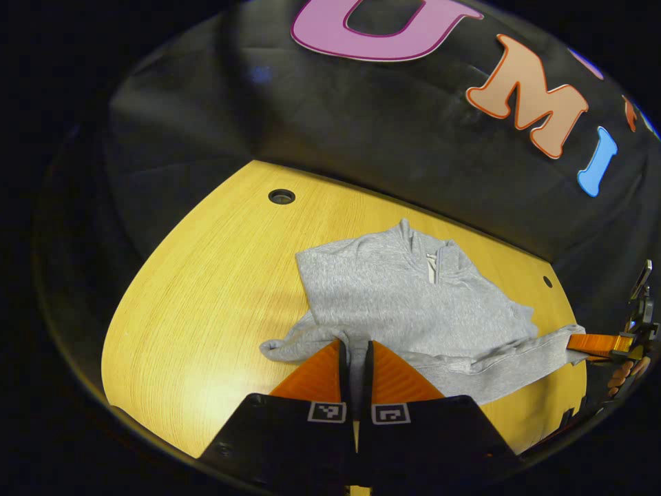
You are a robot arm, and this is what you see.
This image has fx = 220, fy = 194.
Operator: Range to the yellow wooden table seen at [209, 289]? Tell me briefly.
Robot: Somewhere near 10.0 inches.
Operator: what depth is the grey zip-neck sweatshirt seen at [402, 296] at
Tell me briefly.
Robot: Estimated at 10.9 inches.
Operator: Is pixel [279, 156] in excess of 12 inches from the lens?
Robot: yes
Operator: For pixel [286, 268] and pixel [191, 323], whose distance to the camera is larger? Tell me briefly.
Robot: Pixel [286, 268] is the more distant one.
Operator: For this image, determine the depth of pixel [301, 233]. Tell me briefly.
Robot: It's about 14.3 inches away.
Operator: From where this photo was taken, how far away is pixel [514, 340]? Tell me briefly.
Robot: 9.4 inches from the camera.
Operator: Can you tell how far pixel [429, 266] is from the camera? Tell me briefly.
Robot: Approximately 13.8 inches.
